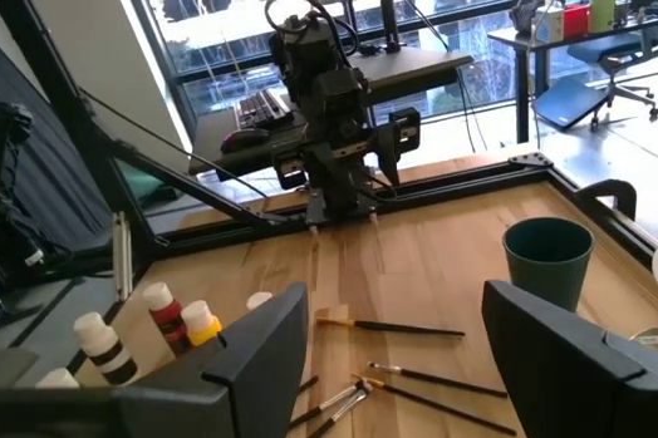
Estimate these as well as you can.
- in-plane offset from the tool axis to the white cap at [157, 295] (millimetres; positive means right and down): (-249, +183)
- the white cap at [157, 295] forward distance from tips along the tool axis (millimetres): 310
